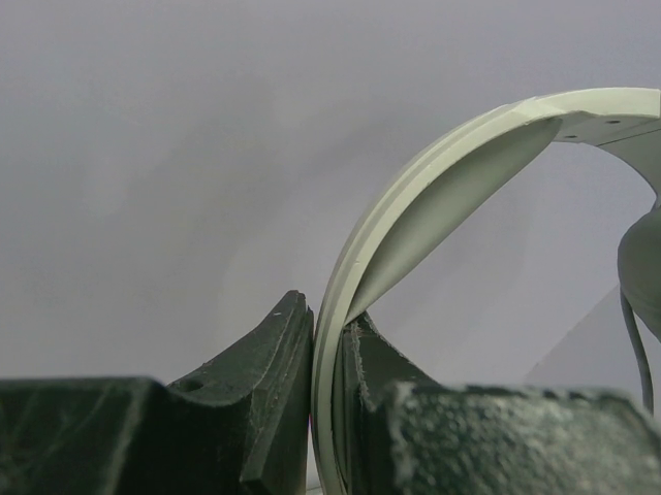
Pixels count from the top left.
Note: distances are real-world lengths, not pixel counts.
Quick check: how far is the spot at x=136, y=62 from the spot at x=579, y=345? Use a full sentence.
The spot at x=579, y=345 lies at a distance from the spot at x=136, y=62 of about 545 mm.
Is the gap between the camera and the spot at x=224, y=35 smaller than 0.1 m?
no
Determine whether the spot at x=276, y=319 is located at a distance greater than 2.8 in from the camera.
yes
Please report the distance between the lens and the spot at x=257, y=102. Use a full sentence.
The z-distance from the camera to the spot at x=257, y=102 is 271 mm.
